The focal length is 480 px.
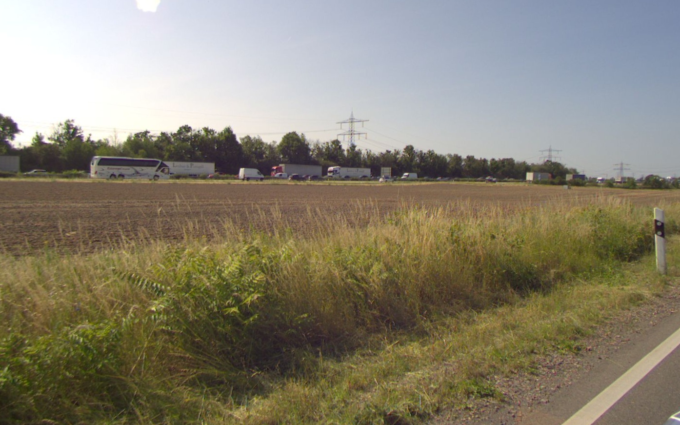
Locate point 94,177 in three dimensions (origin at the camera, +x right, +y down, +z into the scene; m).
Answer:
(-36.45, -4.85, 68.80)

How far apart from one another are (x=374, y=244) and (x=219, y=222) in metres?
8.78

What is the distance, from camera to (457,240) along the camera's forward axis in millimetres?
7886

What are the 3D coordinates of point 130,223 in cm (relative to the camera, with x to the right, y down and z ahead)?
(-611, 32, 1370)

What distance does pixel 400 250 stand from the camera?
6.99m

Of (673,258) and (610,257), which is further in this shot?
(673,258)

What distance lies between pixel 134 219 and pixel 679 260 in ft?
46.3

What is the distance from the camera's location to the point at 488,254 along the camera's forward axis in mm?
7588

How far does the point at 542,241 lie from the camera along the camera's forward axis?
29.6 ft

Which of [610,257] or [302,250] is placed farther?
[610,257]

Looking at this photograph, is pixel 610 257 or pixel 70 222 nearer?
pixel 610 257

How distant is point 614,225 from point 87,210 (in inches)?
673

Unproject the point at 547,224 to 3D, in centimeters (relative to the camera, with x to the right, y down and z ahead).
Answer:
(413, 20, 1014)

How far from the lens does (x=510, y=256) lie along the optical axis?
8136mm

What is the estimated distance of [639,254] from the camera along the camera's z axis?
37.5ft

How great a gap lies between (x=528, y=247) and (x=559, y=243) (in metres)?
1.99

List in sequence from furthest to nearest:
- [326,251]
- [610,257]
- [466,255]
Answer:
[610,257] > [466,255] > [326,251]

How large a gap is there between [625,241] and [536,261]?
453 cm

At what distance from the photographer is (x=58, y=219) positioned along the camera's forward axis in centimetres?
1395

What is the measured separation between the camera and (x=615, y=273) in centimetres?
864

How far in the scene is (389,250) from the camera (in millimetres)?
6933

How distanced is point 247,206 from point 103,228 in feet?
38.3

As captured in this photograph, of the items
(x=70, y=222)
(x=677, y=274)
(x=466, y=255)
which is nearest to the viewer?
(x=466, y=255)
